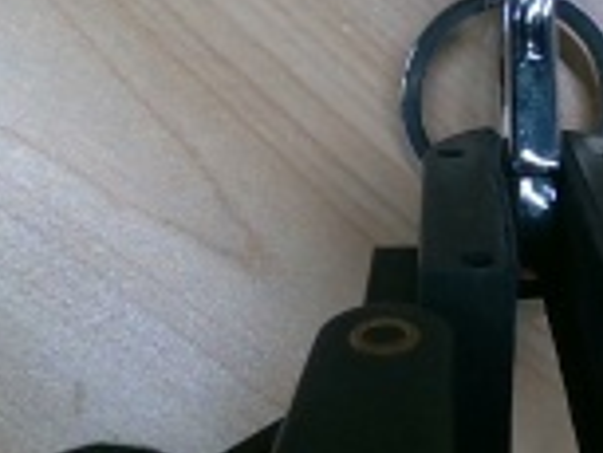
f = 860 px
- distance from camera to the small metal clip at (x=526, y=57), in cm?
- around 8.5 cm
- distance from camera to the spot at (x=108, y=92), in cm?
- around 11.7 cm
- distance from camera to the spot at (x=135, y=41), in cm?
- around 11.6 cm
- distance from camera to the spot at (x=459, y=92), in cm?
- around 11.6 cm
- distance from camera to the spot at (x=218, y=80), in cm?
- around 11.6 cm
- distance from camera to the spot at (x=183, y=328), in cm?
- around 12.0 cm
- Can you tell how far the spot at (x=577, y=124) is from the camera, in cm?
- around 11.6 cm
